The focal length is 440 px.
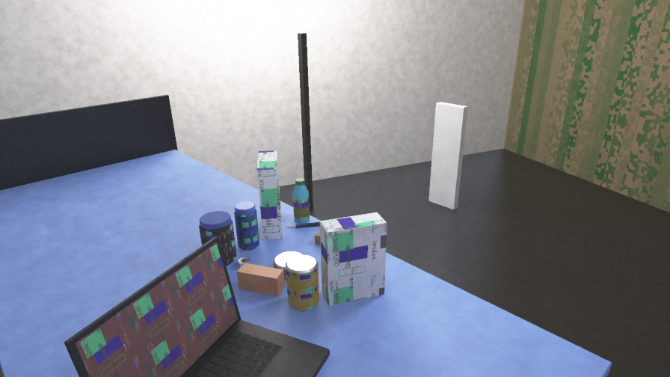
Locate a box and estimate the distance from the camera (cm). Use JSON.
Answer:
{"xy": [353, 257], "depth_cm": 98.8}

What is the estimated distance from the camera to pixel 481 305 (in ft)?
3.32

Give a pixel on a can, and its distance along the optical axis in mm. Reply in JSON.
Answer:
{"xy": [302, 283], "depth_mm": 967}

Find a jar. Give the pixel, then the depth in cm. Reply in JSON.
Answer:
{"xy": [220, 230], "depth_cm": 113.4}

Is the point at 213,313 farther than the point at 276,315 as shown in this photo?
No

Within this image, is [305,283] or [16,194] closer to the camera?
[305,283]

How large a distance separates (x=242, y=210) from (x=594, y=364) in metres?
0.88

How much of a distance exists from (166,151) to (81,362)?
160.1cm

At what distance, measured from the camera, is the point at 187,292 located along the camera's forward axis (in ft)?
2.70

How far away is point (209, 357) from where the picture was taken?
0.86 meters

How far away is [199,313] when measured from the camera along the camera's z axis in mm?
850

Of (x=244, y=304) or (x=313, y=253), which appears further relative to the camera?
(x=313, y=253)

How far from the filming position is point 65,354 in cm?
88.8

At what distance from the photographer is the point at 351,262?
0.99 meters

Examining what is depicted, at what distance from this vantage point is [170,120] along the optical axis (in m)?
2.08

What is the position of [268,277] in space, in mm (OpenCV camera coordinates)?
(-160, 213, 1040)

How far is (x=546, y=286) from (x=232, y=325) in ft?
7.05

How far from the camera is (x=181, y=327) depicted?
809mm

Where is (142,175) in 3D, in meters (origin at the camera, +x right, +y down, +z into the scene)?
(-0.805, -0.055, 1.824)

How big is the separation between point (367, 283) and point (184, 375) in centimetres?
43.5
